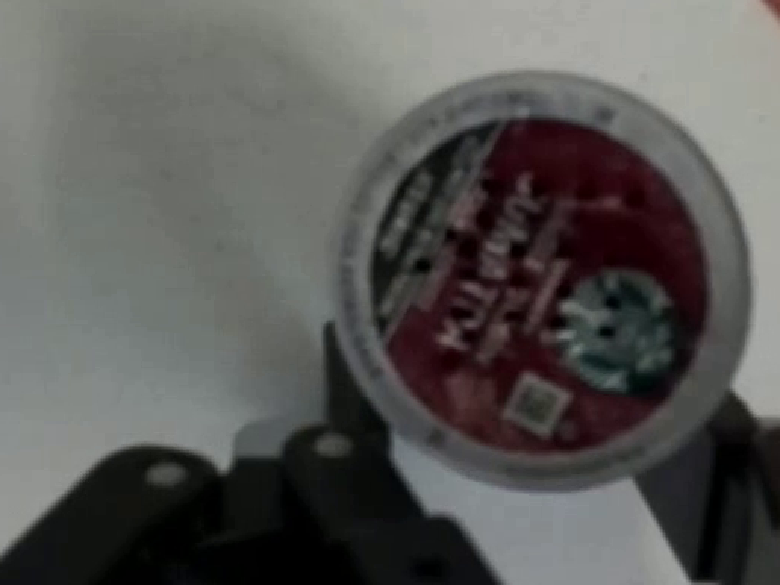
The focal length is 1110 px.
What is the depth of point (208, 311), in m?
0.181
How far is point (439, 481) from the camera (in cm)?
17.6
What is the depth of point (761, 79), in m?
0.181
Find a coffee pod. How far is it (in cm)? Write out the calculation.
Pixel: (542, 279)
Endpoints: (542, 73), (542, 490)
Span in pixels = 490 - 73 = 417 px
Actual span: about 4.7 cm
Distance = focal length * actual span / span in pixels = 1110 * 4.7 / 417 = 12.5 cm
